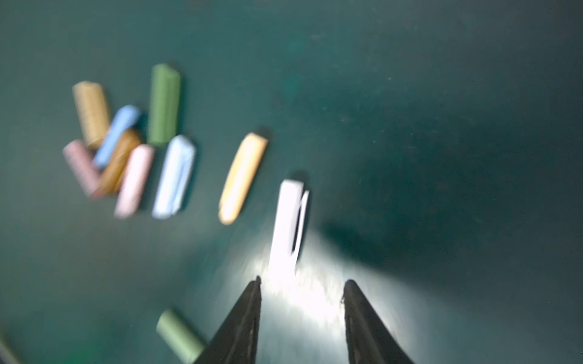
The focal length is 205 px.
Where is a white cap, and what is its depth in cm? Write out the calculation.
Location: (288, 227)
Opposite edges: (280, 281), (296, 180)
Apparent size = sqrt((296 - 280)^2 + (281 - 180)^2) = 102 px
Real size: about 6.8 cm
Depth = focal length * real size / apparent size = 205 * 6.8 / 102 = 13.7 cm
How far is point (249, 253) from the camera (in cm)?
14.8
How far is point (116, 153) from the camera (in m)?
0.175
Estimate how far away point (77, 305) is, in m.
0.213
